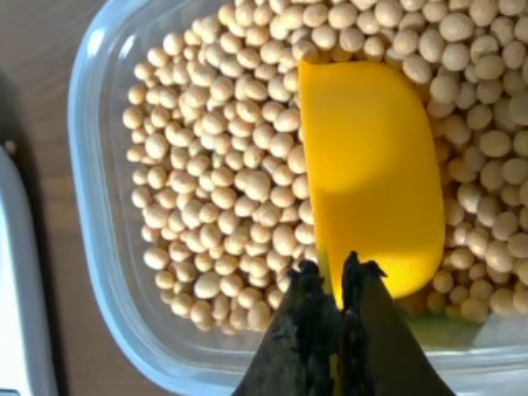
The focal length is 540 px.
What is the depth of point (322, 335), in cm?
7.2
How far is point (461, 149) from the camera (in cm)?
12.6
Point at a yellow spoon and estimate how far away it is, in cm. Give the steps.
Pixel: (367, 127)
Edge pixels: (310, 185), (436, 170)
Apparent size = sqrt((436 - 310)**2 + (185 - 170)**2) = 127 px
Actual size ~ 2.8 cm
Distance = focal length * actual size / apparent size = 540 * 2.8 / 127 = 11.9 cm
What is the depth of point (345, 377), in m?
0.071
